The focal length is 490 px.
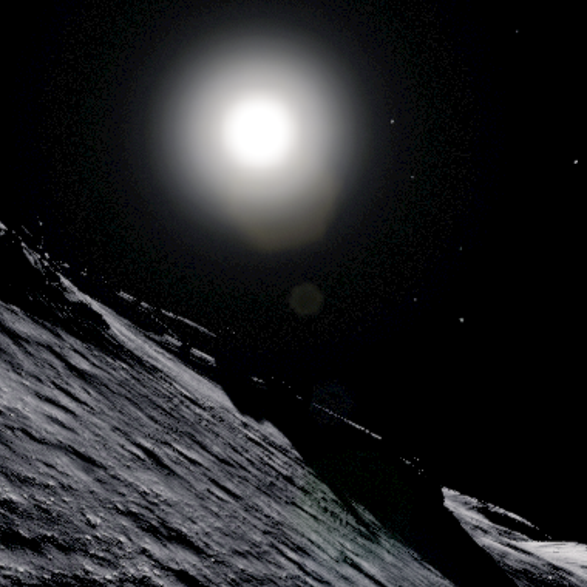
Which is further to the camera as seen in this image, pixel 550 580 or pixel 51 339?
pixel 550 580

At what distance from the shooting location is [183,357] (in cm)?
3780

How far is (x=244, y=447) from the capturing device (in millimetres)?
17949

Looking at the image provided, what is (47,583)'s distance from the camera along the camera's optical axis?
4619 millimetres

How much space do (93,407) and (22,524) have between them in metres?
6.07

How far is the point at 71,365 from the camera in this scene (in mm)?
13333

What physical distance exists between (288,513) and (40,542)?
28.3ft

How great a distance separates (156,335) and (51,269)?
19.0m

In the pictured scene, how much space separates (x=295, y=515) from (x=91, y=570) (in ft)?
28.7

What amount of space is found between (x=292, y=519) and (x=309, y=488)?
607 centimetres

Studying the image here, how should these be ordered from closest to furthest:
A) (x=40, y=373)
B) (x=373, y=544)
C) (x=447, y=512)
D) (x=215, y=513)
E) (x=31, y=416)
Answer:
(x=31, y=416) < (x=215, y=513) < (x=40, y=373) < (x=373, y=544) < (x=447, y=512)

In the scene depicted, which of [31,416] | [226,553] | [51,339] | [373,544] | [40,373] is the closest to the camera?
[226,553]

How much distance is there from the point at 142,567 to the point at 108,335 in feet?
55.9

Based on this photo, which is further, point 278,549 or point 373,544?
point 373,544

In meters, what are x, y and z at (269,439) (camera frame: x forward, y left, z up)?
(24.34, 1.17, -7.53)

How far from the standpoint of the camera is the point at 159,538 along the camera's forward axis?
6908 mm

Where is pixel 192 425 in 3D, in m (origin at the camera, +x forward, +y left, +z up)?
(15.79, 3.24, -4.39)

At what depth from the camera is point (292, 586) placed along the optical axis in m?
8.15

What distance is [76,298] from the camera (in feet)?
77.5

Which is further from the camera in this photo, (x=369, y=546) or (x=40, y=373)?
(x=369, y=546)

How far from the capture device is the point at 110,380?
14.5 metres

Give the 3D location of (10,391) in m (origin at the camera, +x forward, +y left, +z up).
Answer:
(8.94, 5.04, -1.83)

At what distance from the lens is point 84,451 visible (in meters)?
8.31
